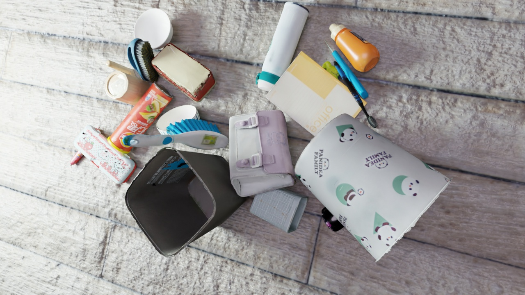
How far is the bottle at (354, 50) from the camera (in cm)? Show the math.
Opposite edges: (331, 24), (373, 67)
Actual span ≈ 14.7 cm
Span in pixels = √((373 - 331)² + (67 - 24)²) = 60 px
Focal length ≈ 380 px
Distance from the camera = focal length × actual span / span in pixels = 380 × 14.7 / 60 = 93.1 cm
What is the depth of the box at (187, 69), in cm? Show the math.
Opposite edges: (159, 52), (209, 91)
Actual span ≈ 17.3 cm
Span in pixels = √((209 - 159)² + (91 - 52)²) = 63 px
Distance from the camera = focal length × actual span / span in pixels = 380 × 17.3 / 63 = 104.3 cm
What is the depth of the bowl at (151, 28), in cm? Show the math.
Opposite edges: (153, 8), (153, 49)
Actual span ≈ 11.7 cm
Span in pixels = 49 - 8 = 41 px
Distance from the camera = focal length × actual span / span in pixels = 380 × 11.7 / 41 = 108.4 cm
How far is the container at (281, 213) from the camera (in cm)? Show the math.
Opposite edges: (253, 198), (301, 217)
Actual span ≈ 12.6 cm
Span in pixels = √((301 - 253)² + (217 - 198)²) = 52 px
Distance from the camera = focal length × actual span / span in pixels = 380 × 12.6 / 52 = 92.1 cm
